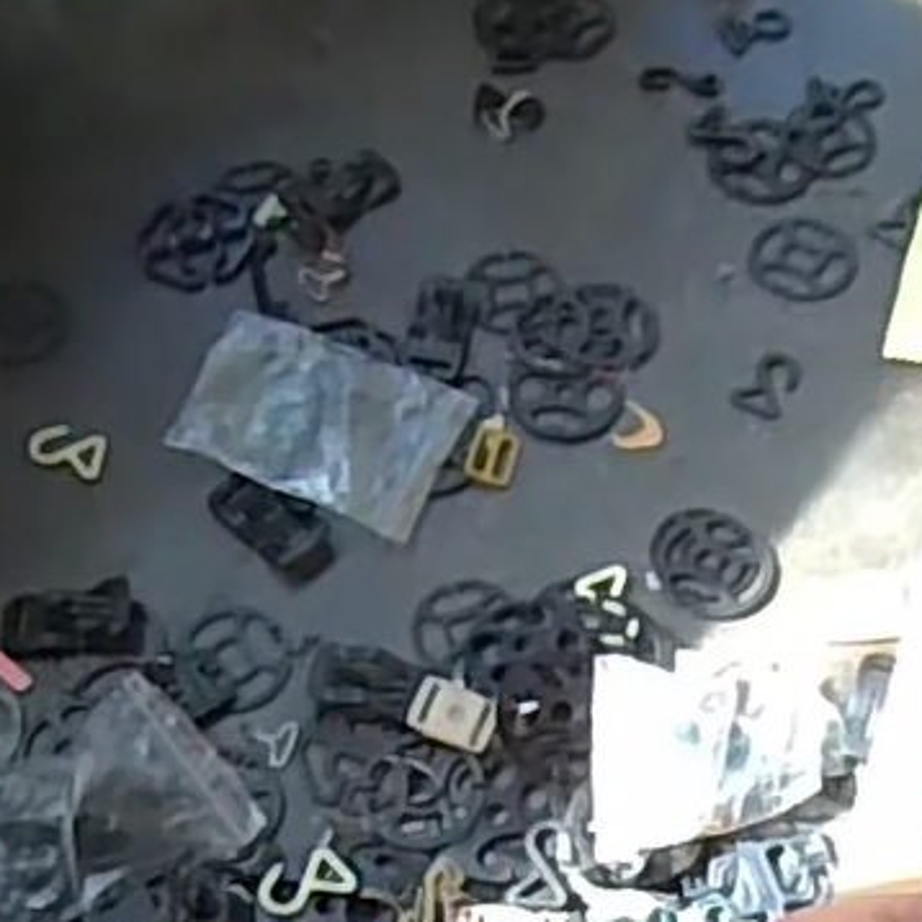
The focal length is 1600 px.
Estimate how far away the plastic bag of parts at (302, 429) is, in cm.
86.4
